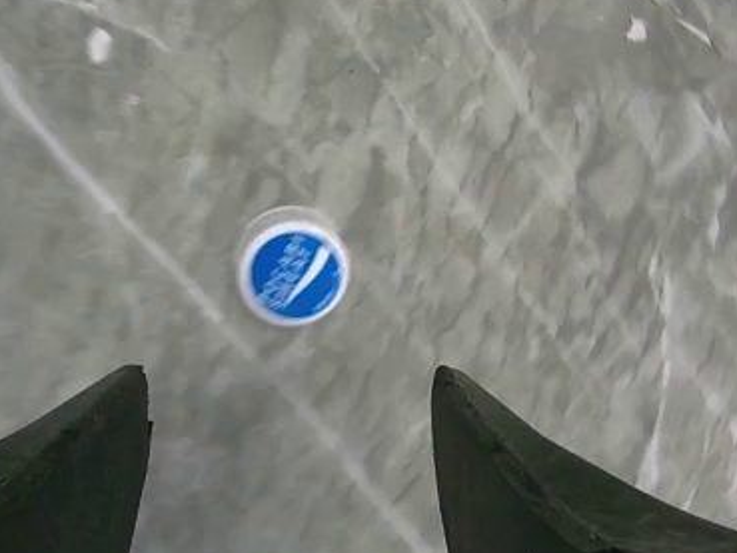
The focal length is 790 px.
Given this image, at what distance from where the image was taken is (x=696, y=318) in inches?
9.86

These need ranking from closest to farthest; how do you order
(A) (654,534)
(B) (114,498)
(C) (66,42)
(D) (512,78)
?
(A) (654,534)
(B) (114,498)
(C) (66,42)
(D) (512,78)

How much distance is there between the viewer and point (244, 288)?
20.5 centimetres

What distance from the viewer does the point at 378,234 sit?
223 mm

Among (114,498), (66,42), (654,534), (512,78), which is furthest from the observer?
(512,78)

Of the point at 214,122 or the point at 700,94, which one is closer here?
the point at 214,122

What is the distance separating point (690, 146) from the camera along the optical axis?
232 millimetres

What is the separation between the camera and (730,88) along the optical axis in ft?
0.748

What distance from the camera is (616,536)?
0.073 meters

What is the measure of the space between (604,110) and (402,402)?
0.102 meters

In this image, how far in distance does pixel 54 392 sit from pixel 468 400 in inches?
5.65

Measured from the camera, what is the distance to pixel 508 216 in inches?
8.98

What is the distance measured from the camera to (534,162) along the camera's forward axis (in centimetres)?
22.4

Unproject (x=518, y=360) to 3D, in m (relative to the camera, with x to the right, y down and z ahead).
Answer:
(0.046, 0.026, 0.244)

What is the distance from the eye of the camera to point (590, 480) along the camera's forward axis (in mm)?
92

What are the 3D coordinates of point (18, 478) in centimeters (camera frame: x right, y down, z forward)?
(-4.0, 2.3, 8.8)

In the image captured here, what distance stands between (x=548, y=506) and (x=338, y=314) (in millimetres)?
149

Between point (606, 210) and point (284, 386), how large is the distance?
107 mm

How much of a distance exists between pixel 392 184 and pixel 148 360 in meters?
0.085

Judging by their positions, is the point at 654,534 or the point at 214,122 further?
the point at 214,122

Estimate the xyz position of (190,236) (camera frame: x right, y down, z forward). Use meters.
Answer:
(-0.049, -0.011, 0.212)

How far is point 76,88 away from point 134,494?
0.362 ft

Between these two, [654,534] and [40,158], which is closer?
[654,534]
